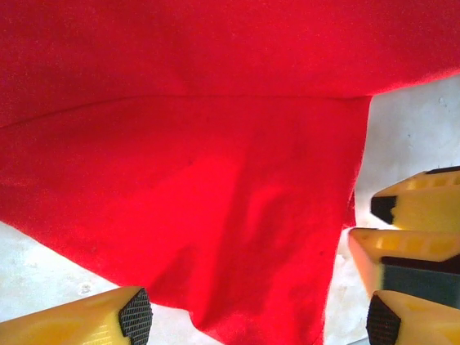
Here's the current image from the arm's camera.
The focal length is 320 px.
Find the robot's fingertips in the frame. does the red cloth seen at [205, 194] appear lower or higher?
higher
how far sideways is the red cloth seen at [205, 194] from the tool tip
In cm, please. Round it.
left by 3
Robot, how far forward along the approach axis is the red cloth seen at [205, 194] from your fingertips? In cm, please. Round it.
8
